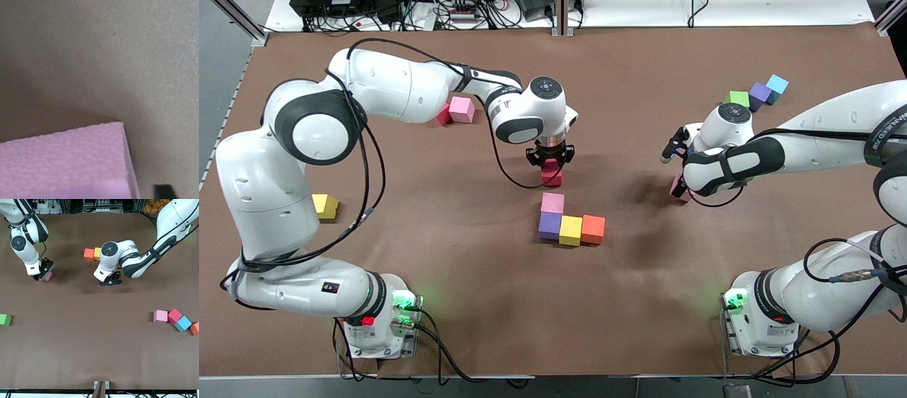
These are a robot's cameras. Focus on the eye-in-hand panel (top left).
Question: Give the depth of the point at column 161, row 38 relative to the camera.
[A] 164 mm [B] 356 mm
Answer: [A]

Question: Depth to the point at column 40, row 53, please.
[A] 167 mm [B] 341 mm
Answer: [A]

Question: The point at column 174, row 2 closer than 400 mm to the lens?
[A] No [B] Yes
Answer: [B]

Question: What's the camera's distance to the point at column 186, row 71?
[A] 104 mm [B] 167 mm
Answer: [B]

